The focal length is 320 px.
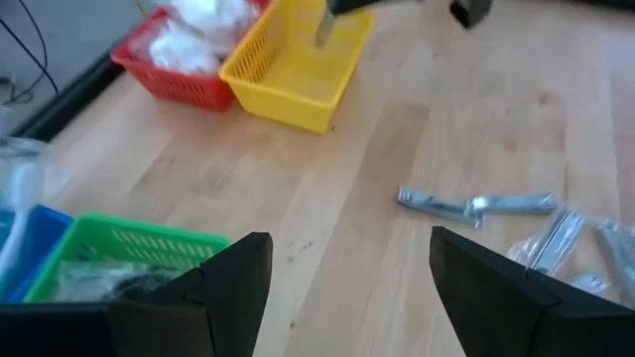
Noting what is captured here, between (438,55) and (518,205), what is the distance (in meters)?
0.215

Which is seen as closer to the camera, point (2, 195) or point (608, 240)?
point (2, 195)

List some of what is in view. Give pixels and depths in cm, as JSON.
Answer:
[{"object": "green basket", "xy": [120, 252], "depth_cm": 23.8}]

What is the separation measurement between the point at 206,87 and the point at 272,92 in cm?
6.8

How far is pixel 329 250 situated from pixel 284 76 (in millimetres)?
213

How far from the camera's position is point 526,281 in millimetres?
68

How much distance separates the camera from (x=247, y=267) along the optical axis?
0.078 metres

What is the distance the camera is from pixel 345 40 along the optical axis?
1.224 ft

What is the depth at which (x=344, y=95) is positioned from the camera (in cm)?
36.0

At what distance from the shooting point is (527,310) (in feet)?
0.205

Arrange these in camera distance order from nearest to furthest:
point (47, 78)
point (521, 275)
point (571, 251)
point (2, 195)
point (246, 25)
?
point (521, 275), point (2, 195), point (571, 251), point (246, 25), point (47, 78)

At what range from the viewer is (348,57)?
0.386 meters

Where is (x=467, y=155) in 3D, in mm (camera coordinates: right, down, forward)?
(147, -26, 318)

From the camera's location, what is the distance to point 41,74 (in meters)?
1.622

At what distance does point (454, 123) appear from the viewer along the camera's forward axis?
340 mm

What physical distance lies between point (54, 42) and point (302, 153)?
2.198 meters

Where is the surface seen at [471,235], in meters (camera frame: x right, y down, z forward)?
(0.130, 0.046, 0.274)

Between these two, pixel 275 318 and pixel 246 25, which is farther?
pixel 246 25
